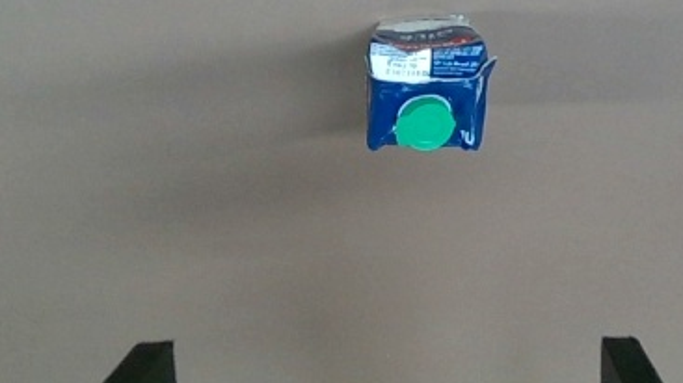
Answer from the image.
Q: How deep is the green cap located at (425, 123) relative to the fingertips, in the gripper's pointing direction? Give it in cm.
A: 25.5cm
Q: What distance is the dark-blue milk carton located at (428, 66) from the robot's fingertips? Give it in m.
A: 0.259m
